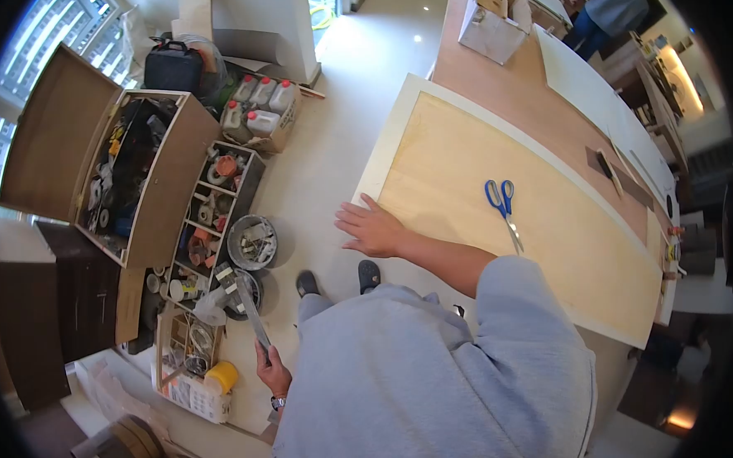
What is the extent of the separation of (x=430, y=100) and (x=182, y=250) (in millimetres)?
1316

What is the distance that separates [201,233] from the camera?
3.594 ft

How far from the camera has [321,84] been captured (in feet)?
4.673

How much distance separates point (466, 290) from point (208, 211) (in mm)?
1261

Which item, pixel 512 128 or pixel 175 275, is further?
pixel 175 275

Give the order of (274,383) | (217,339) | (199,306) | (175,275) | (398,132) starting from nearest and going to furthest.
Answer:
(274,383), (398,132), (199,306), (175,275), (217,339)

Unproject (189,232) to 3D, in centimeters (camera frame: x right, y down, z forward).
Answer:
(-91.6, 2.0, 109.1)

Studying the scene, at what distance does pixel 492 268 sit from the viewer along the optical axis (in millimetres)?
314

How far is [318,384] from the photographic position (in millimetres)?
280

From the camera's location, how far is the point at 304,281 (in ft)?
4.127

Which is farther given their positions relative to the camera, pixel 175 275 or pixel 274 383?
pixel 175 275

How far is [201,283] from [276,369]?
2.954 ft

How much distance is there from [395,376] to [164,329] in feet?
5.630

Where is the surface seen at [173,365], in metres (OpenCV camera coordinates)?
(-1.165, 0.838, 1.050)

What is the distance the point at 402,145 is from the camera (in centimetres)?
57.9

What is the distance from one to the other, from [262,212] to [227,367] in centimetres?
94.9

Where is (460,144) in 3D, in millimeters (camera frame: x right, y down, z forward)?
(237, -211, 587)

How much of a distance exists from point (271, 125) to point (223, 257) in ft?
2.288

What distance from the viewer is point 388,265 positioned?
1.297 metres

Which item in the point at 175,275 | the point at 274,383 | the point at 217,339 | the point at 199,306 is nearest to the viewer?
the point at 274,383

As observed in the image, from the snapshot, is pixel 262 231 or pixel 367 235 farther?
pixel 262 231

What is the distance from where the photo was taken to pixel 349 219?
0.534 m

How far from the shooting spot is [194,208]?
1.109m
